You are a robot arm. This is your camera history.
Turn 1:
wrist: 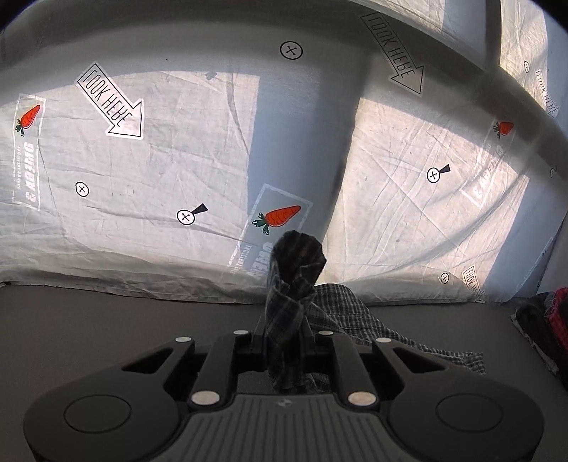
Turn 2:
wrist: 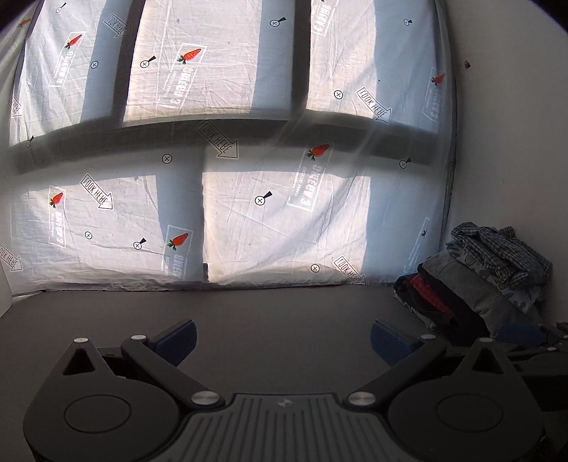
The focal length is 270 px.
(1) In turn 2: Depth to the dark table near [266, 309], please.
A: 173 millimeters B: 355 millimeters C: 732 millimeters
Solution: C
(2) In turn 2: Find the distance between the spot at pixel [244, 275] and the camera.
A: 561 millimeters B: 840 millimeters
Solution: B
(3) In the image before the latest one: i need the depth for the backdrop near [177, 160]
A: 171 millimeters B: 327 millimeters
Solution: B
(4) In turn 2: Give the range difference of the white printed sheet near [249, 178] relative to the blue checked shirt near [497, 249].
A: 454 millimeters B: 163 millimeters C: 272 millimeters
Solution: C
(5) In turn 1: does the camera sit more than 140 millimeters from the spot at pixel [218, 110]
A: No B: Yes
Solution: B
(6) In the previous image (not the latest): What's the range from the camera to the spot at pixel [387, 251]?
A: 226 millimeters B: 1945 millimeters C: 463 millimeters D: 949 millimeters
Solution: C
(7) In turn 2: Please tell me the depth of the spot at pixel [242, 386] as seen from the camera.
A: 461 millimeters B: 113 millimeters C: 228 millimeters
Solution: A
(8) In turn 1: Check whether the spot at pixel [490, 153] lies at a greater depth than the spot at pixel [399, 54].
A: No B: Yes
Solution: B
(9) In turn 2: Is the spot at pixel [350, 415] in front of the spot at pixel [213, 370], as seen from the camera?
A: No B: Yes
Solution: B
